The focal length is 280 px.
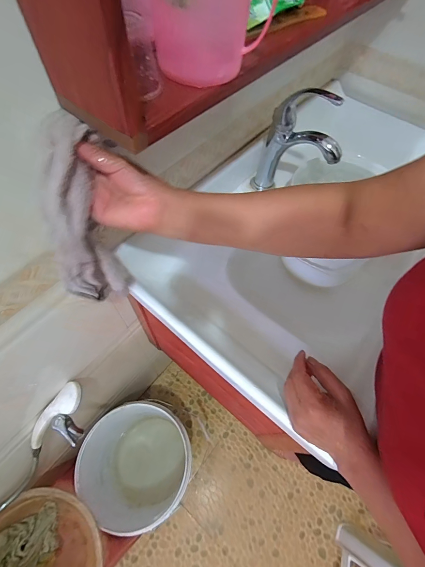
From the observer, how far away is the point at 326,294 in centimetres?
51.1

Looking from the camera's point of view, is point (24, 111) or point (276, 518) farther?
point (276, 518)

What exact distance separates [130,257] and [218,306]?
0.579 ft

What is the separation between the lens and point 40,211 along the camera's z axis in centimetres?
27.5

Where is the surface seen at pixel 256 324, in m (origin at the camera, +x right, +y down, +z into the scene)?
(0.078, 0.073, 0.491)

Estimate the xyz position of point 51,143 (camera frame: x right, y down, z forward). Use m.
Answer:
(-0.150, -0.130, 0.258)

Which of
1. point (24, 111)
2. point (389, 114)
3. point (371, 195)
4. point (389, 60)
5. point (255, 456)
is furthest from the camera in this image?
point (255, 456)

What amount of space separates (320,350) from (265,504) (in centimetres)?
87.0

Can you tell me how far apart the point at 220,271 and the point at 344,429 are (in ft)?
1.042

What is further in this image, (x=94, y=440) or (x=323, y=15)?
(x=94, y=440)

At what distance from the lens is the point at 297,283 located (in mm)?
527

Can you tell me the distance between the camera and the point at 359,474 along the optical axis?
0.309 metres

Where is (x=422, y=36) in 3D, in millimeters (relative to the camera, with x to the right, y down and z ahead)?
(461, -541, 607)

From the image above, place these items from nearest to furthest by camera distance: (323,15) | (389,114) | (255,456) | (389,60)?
(323,15) → (389,60) → (389,114) → (255,456)

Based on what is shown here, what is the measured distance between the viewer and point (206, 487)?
1021 millimetres

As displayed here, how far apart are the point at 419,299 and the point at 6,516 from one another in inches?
39.47

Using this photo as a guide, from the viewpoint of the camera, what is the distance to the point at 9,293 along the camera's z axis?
354 millimetres

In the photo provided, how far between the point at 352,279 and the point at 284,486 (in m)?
0.926

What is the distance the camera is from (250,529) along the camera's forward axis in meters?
0.963

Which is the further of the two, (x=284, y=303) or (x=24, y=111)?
(x=24, y=111)

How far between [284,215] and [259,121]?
0.412m

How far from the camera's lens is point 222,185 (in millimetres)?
604

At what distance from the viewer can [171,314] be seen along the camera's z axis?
43.4 centimetres
